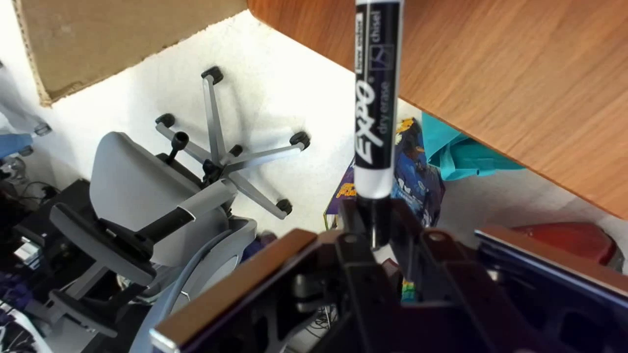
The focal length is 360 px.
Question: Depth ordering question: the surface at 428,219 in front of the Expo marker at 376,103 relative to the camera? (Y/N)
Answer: N

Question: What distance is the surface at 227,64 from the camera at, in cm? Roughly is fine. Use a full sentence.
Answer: From the lens, the surface at 227,64 is about 128 centimetres away.

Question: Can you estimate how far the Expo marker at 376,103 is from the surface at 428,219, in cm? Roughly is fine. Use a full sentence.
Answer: The real-world distance between the surface at 428,219 and the Expo marker at 376,103 is approximately 85 centimetres.

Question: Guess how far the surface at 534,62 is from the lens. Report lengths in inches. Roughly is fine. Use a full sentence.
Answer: Relative to the camera, the surface at 534,62 sits at a depth of 9 inches.

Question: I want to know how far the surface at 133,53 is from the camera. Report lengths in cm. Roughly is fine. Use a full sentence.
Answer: Relative to the camera, the surface at 133,53 sits at a depth of 21 centimetres.

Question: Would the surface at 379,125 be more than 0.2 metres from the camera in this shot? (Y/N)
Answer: N

